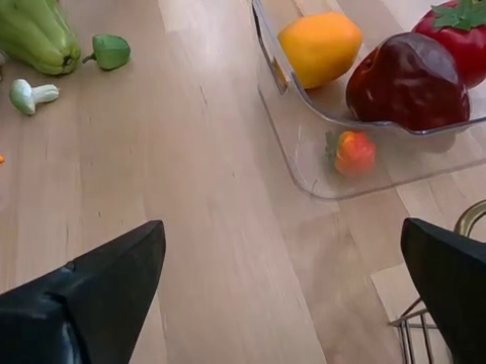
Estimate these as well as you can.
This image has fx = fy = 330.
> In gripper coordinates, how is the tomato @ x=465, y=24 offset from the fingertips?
Right by 14.9 cm, up by 7.9 cm, forward by 17.0 cm.
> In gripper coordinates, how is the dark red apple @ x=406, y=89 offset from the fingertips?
Right by 9.3 cm, up by 3.7 cm, forward by 12.5 cm.
